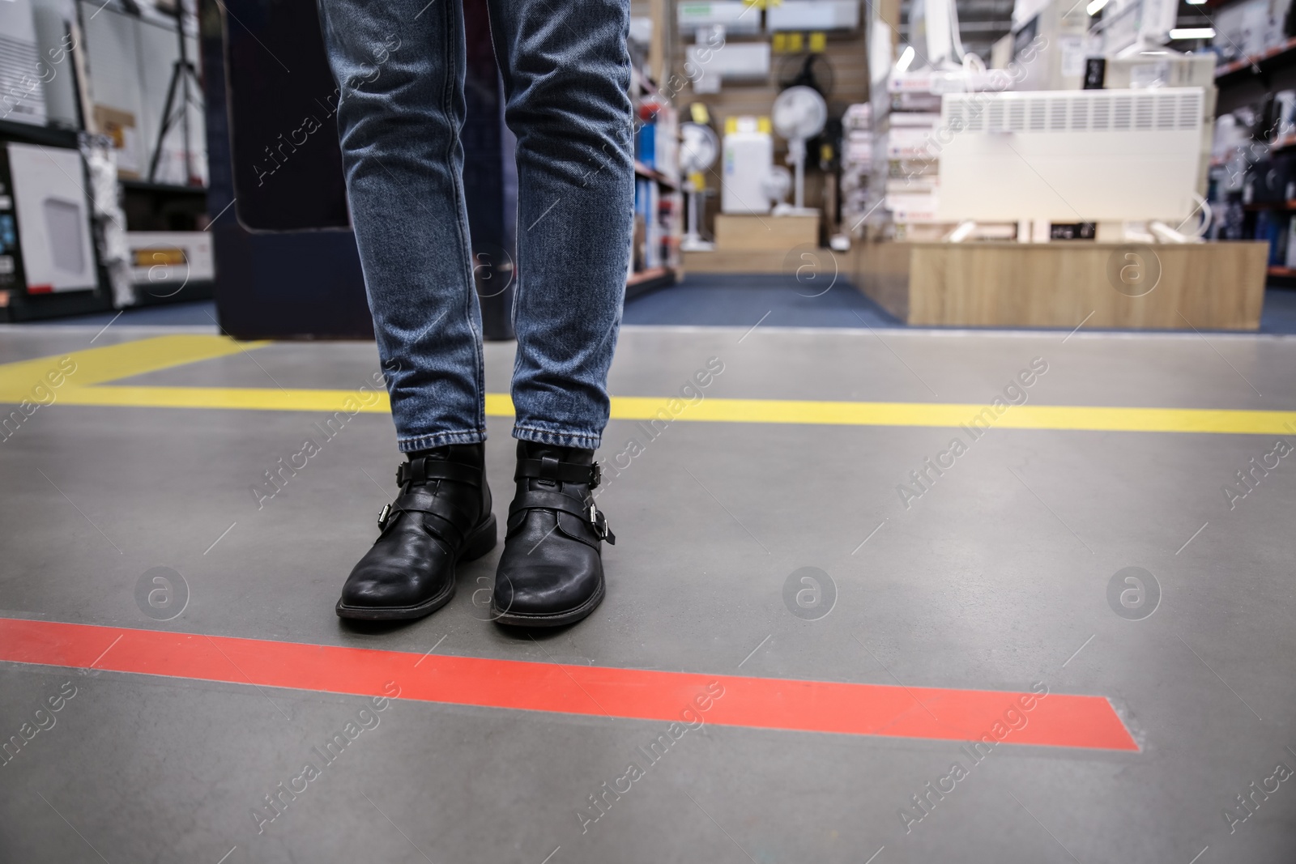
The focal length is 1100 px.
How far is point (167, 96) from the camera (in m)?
4.62
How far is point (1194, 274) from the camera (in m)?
2.67
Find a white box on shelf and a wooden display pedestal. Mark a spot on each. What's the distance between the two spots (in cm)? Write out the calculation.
White box on shelf: pixel (170, 257), depth ≈ 381.7 cm
Wooden display pedestal: pixel (1068, 284), depth ≈ 273.3 cm
Difference in the image plane ≈ 270.1 cm
Depth difference = 381.7 - 273.3 = 108.4 cm
Total distance = sqrt(difference in the image plane^2 + depth difference^2) = sqrt(270.1^2 + 108.4^2) = 291.0 cm
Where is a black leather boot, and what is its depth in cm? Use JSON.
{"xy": [551, 540], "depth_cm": 119.4}
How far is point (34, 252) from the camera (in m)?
3.08
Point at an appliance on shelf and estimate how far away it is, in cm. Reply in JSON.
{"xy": [1072, 157], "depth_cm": 277.2}
